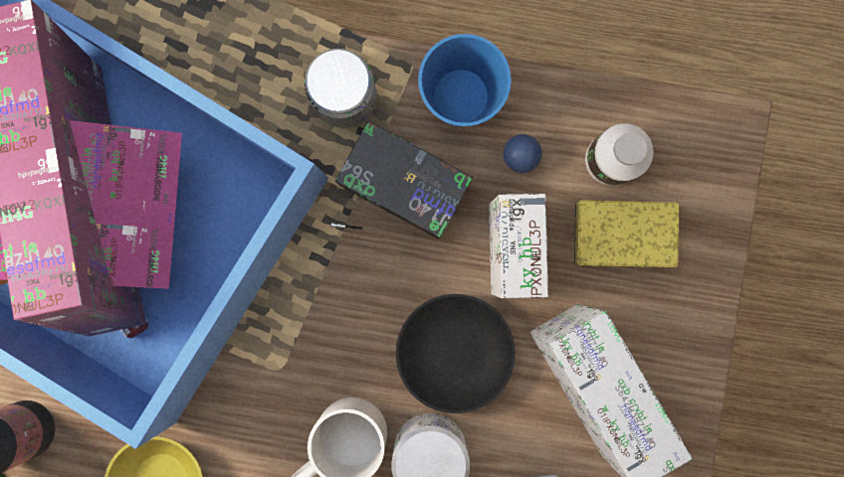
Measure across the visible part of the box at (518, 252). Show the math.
Physical span ≈ 9.3 cm
Edge pixels: (517, 194), (519, 297)
Apparent span = √((519 − 517)² + (297 − 194)²) = 103 px
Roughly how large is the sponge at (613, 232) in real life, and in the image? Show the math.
Physical span ≈ 10.4 cm
Edge pixels: (575, 232), (678, 234)
Apparent span = √((678 − 575)² + (234 − 232)²) = 103 px
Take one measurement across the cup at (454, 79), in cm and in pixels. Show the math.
Physical span ≈ 8.8 cm
Edge pixels: (418, 79), (510, 79)
Apparent span = 510 − 418 = 92 px
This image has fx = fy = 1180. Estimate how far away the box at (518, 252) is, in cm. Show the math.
Depth = focal length × physical span ÷ apparent span = 1180 × 9.3 ÷ 103 = 106.5 cm
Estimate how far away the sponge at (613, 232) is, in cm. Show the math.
Depth = focal length × physical span ÷ apparent span = 1180 × 10.4 ÷ 103 = 119.1 cm
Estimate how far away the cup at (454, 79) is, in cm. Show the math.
Depth = focal length × physical span ÷ apparent span = 1180 × 8.8 ÷ 92 = 112.9 cm
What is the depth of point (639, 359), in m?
1.22
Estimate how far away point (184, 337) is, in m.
1.22
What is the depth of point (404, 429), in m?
1.16
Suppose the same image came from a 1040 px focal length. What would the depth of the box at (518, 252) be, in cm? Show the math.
Depth = focal length × physical span ÷ apparent span = 1040 × 9.3 ÷ 103 = 93.9 cm
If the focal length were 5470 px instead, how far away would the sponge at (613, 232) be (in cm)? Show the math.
Depth = focal length × physical span ÷ apparent span = 5470 × 10.4 ÷ 103 = 552.3 cm
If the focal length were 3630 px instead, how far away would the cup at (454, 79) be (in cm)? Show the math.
Depth = focal length × physical span ÷ apparent span = 3630 × 8.8 ÷ 92 = 347.2 cm
